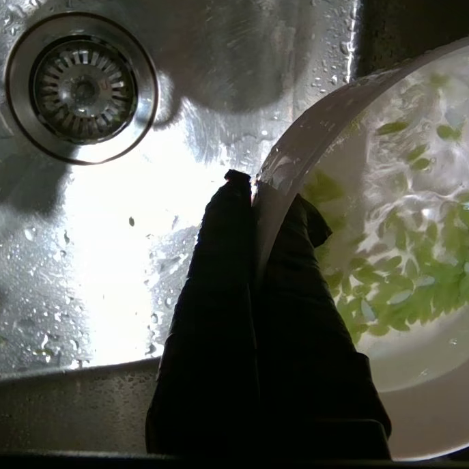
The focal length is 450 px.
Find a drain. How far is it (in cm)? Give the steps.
Position in the image: (79, 72)
Endpoints: (37, 24), (126, 152)
Apparent size = sqrt((126 - 37)**2 + (152 - 24)**2) = 156 px
True size ~ 11.7 cm
Depth = focal length * true size / apparent size = 450 * 11.7 / 156 = 33.8 cm
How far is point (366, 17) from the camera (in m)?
0.35
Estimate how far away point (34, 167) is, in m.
0.37
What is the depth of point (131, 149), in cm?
38.0
